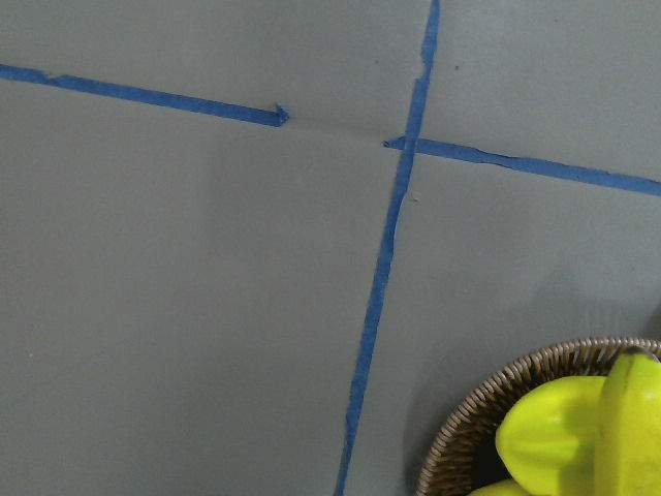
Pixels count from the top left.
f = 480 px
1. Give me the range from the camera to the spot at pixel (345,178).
The range from the camera to the spot at pixel (345,178) is 0.331 m.
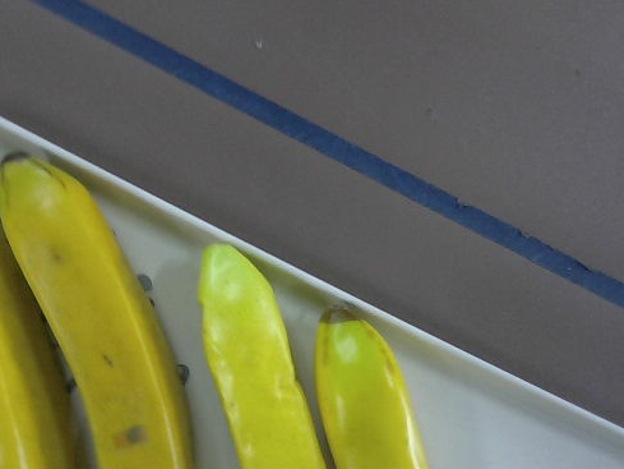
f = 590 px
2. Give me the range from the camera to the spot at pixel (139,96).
The range from the camera to the spot at pixel (139,96) is 0.244 m.
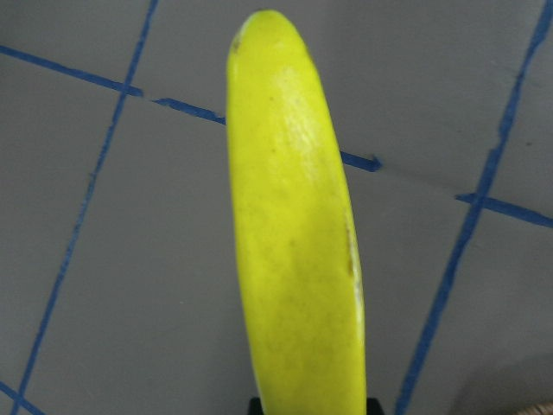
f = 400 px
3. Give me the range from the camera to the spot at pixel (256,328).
The range from the camera to the spot at pixel (256,328) is 0.119 m.
